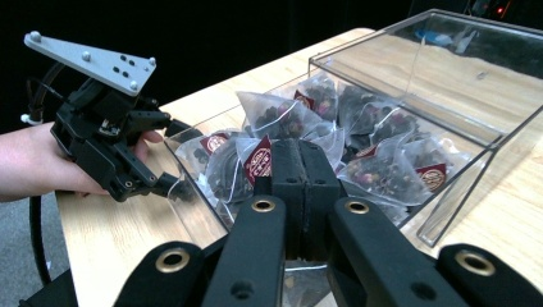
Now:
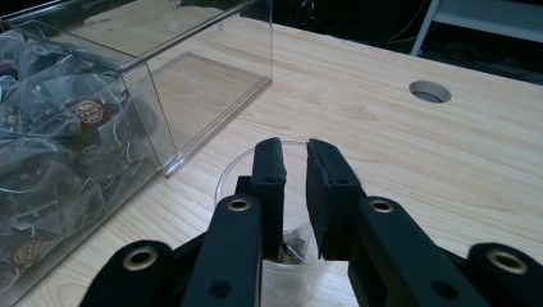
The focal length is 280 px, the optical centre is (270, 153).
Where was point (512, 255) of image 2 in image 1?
on the gripper
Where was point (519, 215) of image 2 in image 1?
out of view
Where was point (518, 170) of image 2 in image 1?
out of view
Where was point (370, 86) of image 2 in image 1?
out of view
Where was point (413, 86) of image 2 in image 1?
out of view
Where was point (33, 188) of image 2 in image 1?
hidden
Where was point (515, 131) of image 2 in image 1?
out of view
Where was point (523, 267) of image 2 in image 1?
on the gripper
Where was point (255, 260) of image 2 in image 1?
on the gripper
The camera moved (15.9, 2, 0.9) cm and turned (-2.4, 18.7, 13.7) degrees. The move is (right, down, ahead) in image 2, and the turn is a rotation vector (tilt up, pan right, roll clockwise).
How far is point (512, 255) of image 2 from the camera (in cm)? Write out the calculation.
In image 1: it moves with the camera, so can't triangulate
Depth by eye ≈ 5.6 cm
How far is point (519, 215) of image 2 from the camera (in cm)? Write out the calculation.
In image 1: out of view, so can't triangulate
Depth by eye ≈ 22.6 cm
